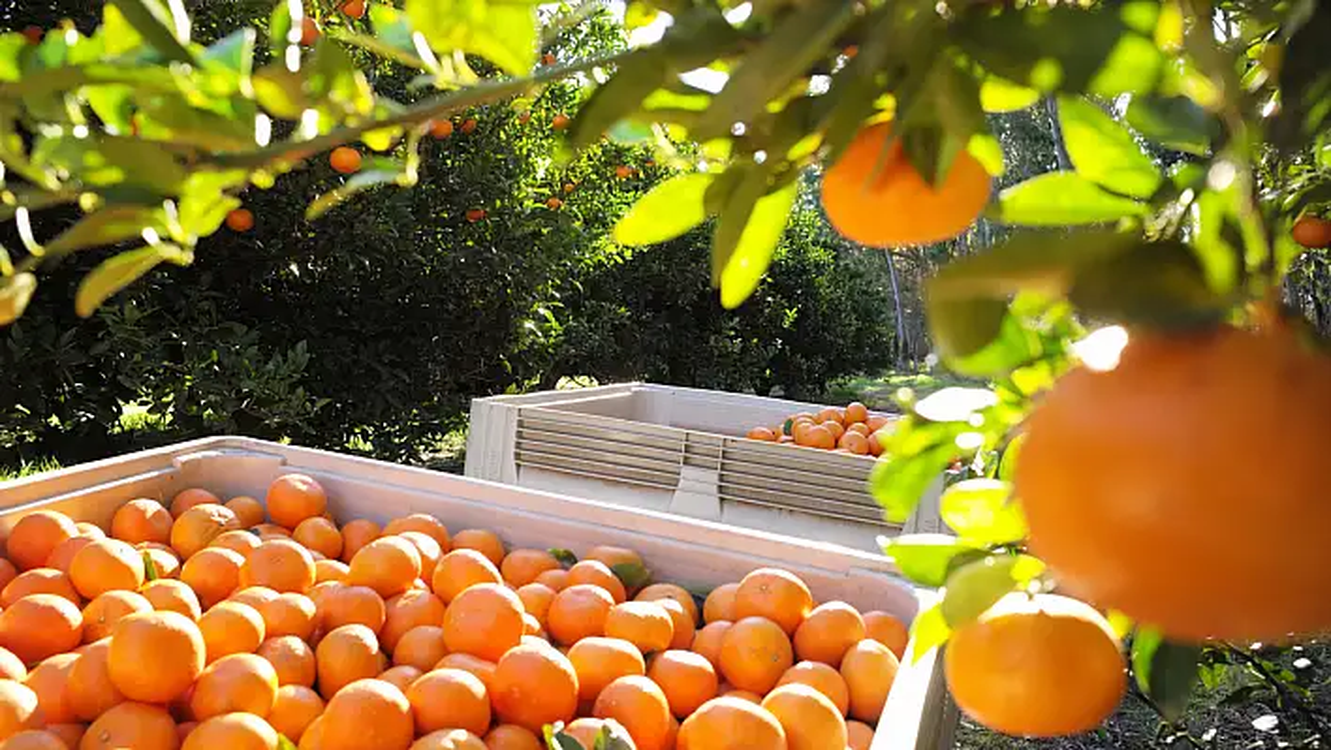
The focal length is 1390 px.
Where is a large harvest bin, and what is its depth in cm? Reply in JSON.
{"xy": [681, 459], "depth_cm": 298.6}
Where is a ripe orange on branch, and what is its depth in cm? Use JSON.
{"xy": [899, 194], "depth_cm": 60.0}
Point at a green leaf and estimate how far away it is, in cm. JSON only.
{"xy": [1063, 202], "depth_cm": 59.3}
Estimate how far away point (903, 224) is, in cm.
60.8
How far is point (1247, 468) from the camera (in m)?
0.440
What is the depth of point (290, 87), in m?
0.555
